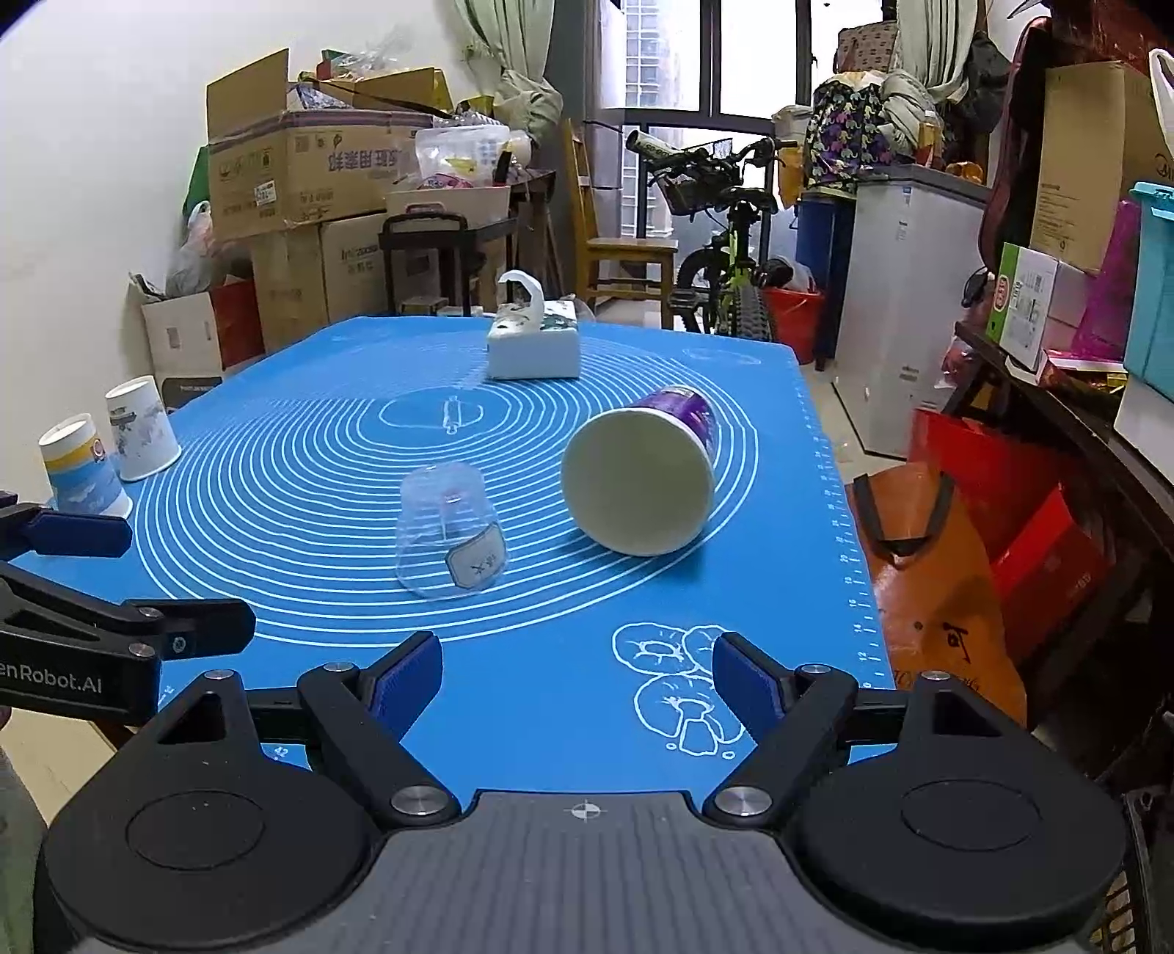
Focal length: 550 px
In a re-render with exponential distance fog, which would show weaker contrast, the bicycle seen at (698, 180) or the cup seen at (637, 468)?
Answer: the bicycle
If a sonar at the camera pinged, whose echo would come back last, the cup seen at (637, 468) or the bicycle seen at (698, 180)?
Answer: the bicycle
